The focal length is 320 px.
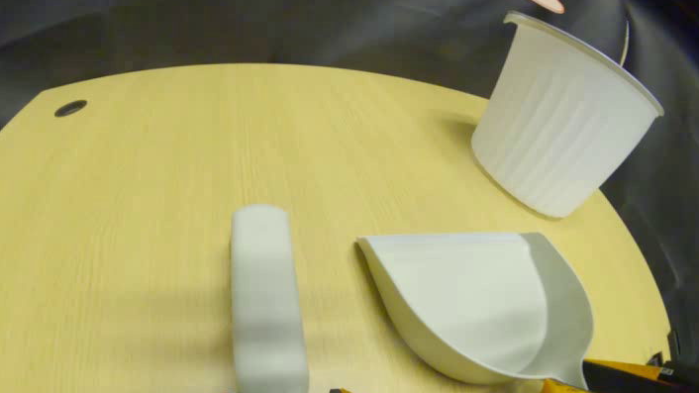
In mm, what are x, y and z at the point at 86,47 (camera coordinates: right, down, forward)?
(-474, -385, 401)

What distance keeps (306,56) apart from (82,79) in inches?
18.30

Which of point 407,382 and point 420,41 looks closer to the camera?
point 407,382

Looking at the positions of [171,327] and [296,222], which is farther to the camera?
[296,222]

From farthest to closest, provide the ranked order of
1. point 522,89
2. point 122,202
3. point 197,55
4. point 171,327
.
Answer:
point 197,55 > point 522,89 > point 122,202 > point 171,327

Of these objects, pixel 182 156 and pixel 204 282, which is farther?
pixel 182 156

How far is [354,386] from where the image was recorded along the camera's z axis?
166 mm

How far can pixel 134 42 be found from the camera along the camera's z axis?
0.44 metres

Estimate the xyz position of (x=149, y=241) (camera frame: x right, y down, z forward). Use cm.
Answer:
(-15.5, 3.4, 20.9)

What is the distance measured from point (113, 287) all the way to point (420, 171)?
334mm

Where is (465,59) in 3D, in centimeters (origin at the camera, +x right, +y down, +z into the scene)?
(28.9, -37.6, 65.7)

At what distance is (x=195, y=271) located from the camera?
20.0 cm

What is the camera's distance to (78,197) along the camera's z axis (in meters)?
0.22

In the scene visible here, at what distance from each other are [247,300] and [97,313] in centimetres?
12.6

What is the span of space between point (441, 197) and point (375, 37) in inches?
17.70

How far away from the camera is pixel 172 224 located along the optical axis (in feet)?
0.75

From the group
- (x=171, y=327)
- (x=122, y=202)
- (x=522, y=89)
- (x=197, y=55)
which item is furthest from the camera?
(x=197, y=55)

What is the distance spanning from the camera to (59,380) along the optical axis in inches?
4.06

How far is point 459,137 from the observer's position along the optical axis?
481mm

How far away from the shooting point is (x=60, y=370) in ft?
0.36

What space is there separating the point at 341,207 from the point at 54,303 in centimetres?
25.8

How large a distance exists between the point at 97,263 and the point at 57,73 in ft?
1.93

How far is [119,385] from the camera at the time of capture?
0.12 metres
